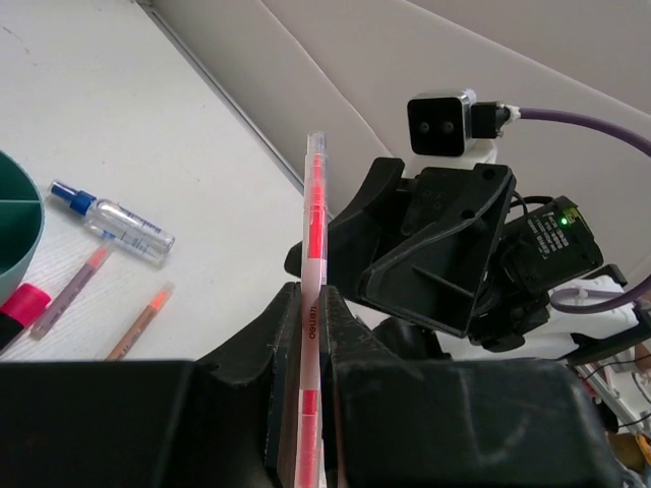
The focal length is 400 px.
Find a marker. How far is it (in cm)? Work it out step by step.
Position in the image: (92, 266)
Edge pixels: (33, 338), (111, 242)
Span in the image = √((111 - 33)² + (338 - 242)²) = 124 px
True span ≈ 12.1 cm
Depth = focal length × true span / span in the image = 400 × 12.1 / 124 = 39.0 cm
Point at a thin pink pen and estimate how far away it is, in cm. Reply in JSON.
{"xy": [315, 226], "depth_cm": 15.5}
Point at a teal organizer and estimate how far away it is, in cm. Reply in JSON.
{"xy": [21, 203], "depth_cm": 29.4}
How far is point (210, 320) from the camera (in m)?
0.455
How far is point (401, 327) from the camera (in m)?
0.453
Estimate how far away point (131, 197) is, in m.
0.474
